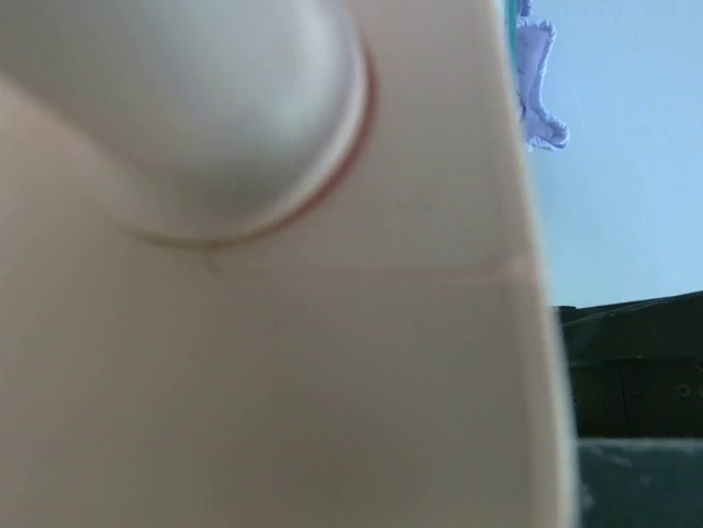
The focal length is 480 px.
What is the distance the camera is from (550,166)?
0.685 meters

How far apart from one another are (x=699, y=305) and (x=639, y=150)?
0.566m

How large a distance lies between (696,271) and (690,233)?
4.9 centimetres

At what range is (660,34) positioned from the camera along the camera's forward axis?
628 mm

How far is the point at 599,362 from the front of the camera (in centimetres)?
19.9

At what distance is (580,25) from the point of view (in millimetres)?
656

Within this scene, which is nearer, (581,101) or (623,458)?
(623,458)

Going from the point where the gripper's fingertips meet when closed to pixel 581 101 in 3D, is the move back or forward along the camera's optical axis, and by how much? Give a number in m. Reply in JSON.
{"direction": "forward", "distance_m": 0.515}

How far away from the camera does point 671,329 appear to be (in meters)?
0.180

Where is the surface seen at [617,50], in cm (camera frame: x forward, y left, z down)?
(64.4, -35.2, -28.3)

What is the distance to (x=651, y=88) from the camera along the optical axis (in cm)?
63.7

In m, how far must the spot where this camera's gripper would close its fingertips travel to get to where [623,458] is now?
0.119

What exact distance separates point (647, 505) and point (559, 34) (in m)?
0.763

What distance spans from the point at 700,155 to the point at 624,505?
74.8 cm

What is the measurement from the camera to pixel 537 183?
69.3cm

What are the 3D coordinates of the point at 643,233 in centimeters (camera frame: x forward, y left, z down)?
(65.6, -39.1, -4.1)

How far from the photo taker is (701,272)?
2.092ft

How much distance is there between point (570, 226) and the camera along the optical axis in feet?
2.244

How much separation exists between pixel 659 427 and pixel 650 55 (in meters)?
0.756

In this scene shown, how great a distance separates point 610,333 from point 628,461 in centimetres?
17.9

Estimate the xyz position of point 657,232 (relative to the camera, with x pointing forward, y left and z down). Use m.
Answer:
(0.650, -0.406, -0.042)
